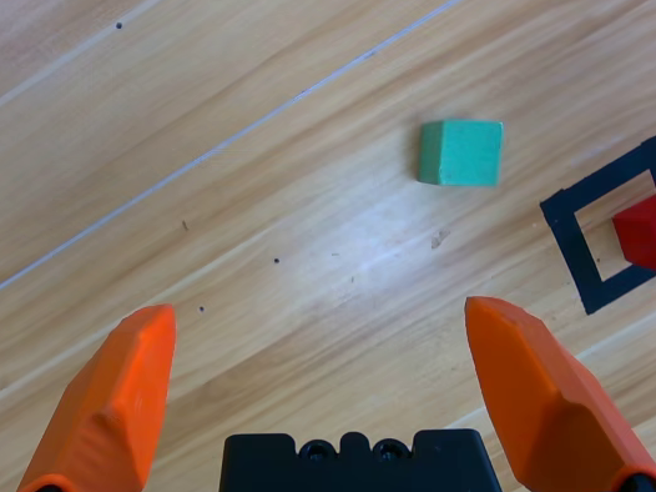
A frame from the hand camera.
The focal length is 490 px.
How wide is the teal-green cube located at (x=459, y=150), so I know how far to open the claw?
51 millimetres.
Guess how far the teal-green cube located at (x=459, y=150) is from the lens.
308 millimetres.
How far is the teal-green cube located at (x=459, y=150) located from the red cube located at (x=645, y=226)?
150 millimetres.
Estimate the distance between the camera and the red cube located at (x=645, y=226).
337 millimetres.
